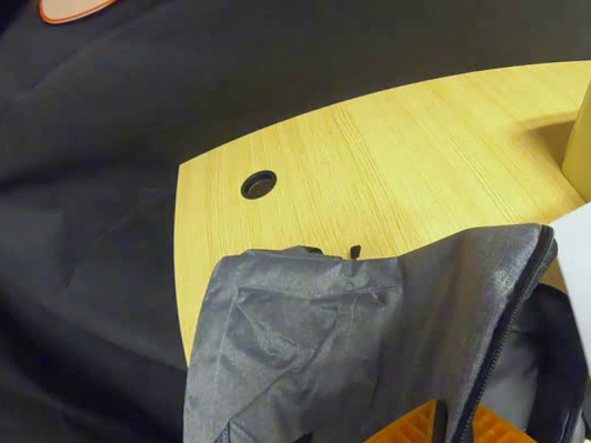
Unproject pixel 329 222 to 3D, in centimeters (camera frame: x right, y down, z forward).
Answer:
(4.3, 0.2, 45.0)

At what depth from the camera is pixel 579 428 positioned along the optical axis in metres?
0.18

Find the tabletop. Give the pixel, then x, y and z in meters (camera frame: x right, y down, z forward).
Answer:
[406,159], at (0.150, -0.102, 0.480)

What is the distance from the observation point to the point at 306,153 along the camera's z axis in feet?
1.79

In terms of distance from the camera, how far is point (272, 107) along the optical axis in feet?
1.92

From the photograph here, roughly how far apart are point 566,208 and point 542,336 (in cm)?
21.4

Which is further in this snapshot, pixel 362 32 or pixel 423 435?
pixel 362 32

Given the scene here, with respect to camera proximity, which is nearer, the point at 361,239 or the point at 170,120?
the point at 361,239

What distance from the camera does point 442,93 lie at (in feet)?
1.83

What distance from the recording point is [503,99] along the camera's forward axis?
51.4 centimetres

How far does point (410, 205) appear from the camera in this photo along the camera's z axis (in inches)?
16.83

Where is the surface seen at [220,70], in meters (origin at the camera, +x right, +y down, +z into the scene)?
(-0.138, -0.255, 0.495)

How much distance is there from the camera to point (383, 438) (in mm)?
96

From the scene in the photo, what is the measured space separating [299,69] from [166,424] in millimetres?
748

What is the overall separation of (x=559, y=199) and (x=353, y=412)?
0.39 meters

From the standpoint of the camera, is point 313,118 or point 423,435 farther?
point 313,118

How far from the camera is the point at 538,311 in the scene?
0.875 ft

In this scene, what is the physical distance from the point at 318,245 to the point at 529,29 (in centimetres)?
58.4

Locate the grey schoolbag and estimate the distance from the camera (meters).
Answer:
(317, 348), 0.327 meters
